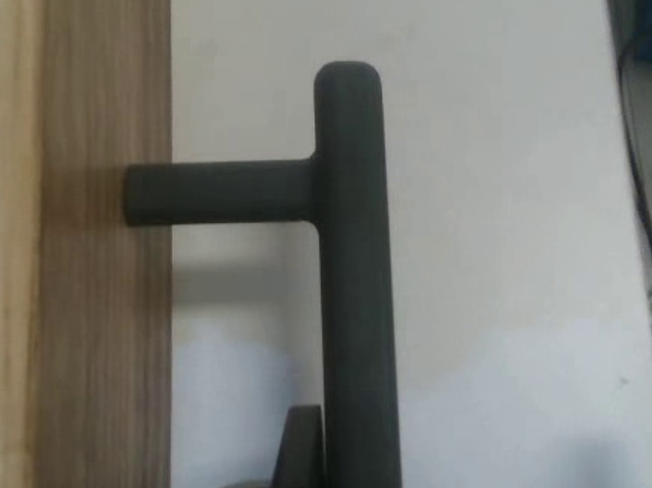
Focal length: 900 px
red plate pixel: can't see any red plate
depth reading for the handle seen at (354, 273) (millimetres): 170
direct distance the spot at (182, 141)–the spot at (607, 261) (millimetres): 127
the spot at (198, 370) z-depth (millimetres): 250
